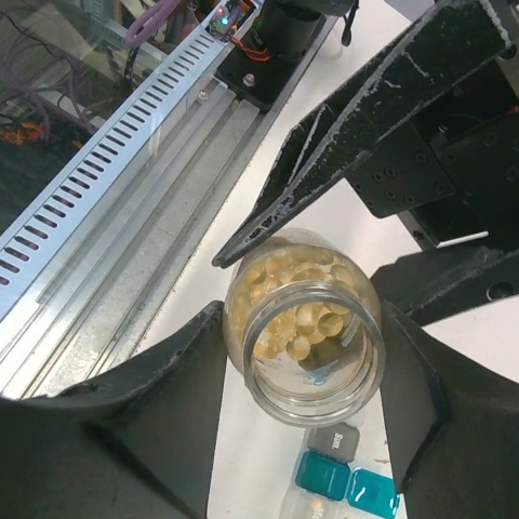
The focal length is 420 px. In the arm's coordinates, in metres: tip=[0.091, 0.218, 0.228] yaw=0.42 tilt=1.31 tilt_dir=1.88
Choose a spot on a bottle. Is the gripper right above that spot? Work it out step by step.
Bottle: pixel (302, 308)
Spot straight below the gripper: (303, 312)
Gap right in the picture ≈ -0.014 m
Gap up in the picture ≈ -0.010 m
Picture right, in the arm's axes = (cos(yaw), sin(yaw)) = (cos(0.42), sin(0.42)) = (0.913, 0.408)
Picture up, in the arm's axes = (-sin(yaw), cos(yaw)) = (-0.408, 0.913)
Move = gap right × picture right + gap up × picture up = -0.014 × (0.913, 0.408) + (-0.010) × (-0.408, 0.913) = (-0.009, -0.015) m
New position = tip + move = (0.091, 0.218) + (-0.009, -0.015) = (0.082, 0.203) m
Distance to move = √((-0.009)² + (-0.015)²) = 0.017 m
Lined up (within 0.02 m)? 0.017 < 0.02, so yes
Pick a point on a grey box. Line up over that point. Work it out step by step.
Grey box: pixel (335, 442)
Spot straight below the gripper: (303, 312)
Gap right in the picture ≈ 0.110 m
Gap up in the picture ≈ -0.043 m
Picture right, in the arm's axes = (cos(yaw), sin(yaw)) = (cos(0.42), sin(0.42)) = (0.913, 0.408)
Picture up, in the arm's axes = (-sin(yaw), cos(yaw)) = (-0.408, 0.913)
Move = gap right × picture right + gap up × picture up = 0.110 × (0.913, 0.408) + (-0.043) × (-0.408, 0.913) = (0.118, 0.006) m
New position = tip + move = (0.091, 0.218) + (0.118, 0.006) = (0.209, 0.224) m
Distance to move = √(0.118² + 0.006²) = 0.118 m
Lined up to begin with (within 0.02 m)? 0.118 ≥ 0.02, so no
